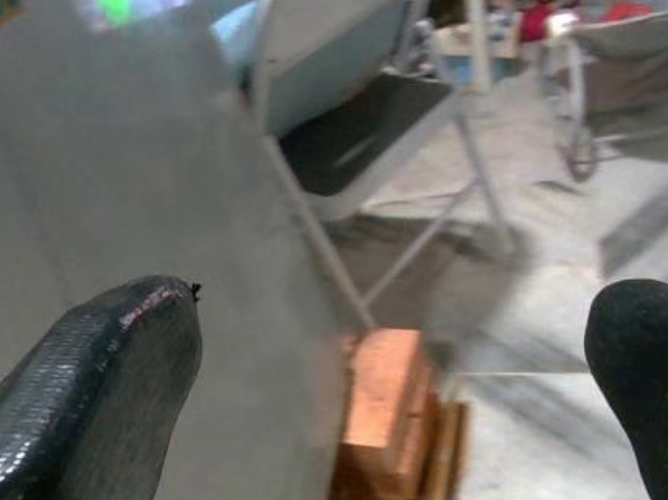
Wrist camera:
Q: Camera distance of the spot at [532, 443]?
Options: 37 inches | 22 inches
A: 37 inches
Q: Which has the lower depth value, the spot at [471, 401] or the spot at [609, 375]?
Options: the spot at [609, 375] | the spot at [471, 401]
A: the spot at [609, 375]
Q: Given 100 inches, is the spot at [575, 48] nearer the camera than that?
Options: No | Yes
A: Yes
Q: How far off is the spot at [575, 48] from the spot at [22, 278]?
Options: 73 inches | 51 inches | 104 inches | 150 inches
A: 51 inches
